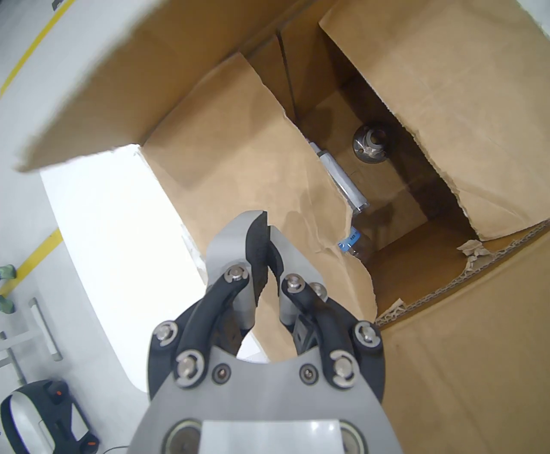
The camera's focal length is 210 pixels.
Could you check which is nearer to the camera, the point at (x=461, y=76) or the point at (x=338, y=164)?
The point at (x=461, y=76)
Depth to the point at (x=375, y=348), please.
7 centimetres
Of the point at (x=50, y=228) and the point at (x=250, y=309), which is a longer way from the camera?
The point at (x=50, y=228)
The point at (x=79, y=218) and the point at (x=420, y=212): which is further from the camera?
The point at (x=79, y=218)
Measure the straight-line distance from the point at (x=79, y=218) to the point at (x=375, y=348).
56 centimetres
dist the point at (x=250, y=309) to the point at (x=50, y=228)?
181 centimetres
